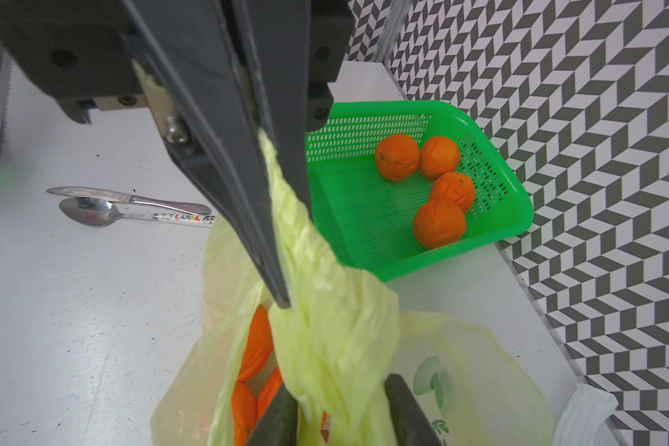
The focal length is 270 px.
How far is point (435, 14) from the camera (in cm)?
58.3
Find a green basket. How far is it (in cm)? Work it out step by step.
Location: (505, 170)
Endpoints: (384, 101), (440, 261)
Span in pixels = √((440 − 384)² + (261 − 101)²) = 170 px
Physical span ≈ 27.4 cm
Depth = focal length × physical span / span in pixels = 270 × 27.4 / 170 = 43.5 cm
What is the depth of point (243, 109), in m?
0.069
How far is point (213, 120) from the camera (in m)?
0.066
